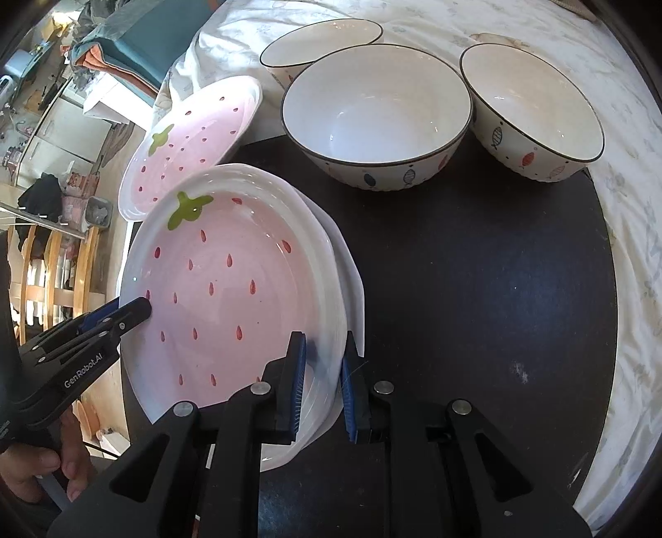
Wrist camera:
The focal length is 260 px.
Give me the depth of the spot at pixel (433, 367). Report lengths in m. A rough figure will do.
0.14m
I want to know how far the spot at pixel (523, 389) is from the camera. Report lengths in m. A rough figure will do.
0.11m
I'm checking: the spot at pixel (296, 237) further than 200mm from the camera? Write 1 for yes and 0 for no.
0
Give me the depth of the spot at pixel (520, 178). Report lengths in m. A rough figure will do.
0.13m
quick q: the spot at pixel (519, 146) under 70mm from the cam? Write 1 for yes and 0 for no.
0
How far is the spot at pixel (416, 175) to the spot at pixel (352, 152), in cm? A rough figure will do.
5cm
